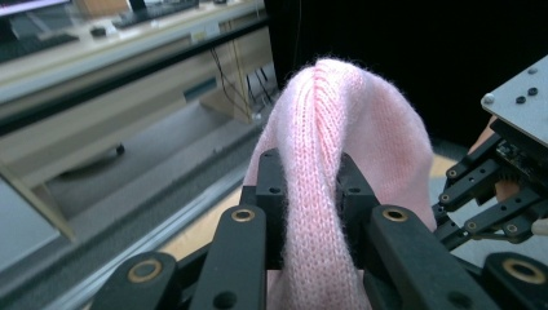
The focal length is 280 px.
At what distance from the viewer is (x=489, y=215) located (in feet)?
0.644

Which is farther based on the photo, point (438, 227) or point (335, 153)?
point (438, 227)

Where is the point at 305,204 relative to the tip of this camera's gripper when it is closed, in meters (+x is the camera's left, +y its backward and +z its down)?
(0.001, 0.032, 0.008)

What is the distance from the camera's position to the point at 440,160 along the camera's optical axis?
0.599m

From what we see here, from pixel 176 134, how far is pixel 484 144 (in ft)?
6.032

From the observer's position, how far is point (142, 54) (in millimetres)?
1221

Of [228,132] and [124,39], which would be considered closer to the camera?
[124,39]

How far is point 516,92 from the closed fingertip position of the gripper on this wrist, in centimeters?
15.4

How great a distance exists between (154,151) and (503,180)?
1790 millimetres

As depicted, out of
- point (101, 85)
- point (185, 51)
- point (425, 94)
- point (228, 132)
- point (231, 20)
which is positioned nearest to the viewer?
point (101, 85)

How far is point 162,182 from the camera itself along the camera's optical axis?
152.5 centimetres

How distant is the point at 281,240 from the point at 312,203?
1.5 cm

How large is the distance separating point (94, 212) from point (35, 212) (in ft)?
0.908

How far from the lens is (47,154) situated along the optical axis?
1134 millimetres

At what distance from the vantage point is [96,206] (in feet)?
4.750

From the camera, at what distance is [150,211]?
4.521 feet

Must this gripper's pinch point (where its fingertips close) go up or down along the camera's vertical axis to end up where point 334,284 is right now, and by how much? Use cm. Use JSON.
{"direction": "down", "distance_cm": 2.8}

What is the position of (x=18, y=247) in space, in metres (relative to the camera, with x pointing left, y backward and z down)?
(1.060, -1.158, 0.388)

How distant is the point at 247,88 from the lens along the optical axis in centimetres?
175.9

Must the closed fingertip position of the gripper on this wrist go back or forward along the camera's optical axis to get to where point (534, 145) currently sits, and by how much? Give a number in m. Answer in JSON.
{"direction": "forward", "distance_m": 0.055}

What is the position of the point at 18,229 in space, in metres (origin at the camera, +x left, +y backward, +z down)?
(1.038, -1.133, 0.306)

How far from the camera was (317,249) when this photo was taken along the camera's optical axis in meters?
0.076

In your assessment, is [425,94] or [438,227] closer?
[438,227]

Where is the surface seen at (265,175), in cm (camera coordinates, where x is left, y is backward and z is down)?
(0.2, -9.2, 0.7)

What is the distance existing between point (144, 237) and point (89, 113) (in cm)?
59.0

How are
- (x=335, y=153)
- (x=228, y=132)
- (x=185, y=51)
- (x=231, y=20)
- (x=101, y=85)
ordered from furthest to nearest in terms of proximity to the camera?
(x=228, y=132) > (x=231, y=20) > (x=185, y=51) > (x=101, y=85) > (x=335, y=153)

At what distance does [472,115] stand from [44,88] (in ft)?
5.594
